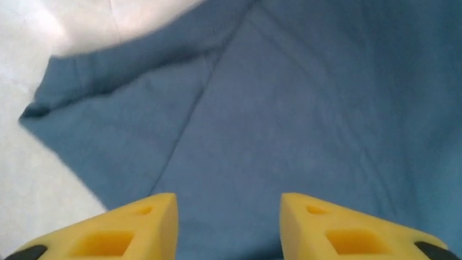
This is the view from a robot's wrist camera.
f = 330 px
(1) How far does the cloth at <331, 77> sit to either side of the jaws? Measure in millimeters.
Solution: right: 53 millimeters
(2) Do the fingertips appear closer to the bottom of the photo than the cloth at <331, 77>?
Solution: yes
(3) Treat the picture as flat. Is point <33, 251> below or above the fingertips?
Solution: below
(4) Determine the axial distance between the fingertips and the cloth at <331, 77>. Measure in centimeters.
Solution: about 8.3 centimeters
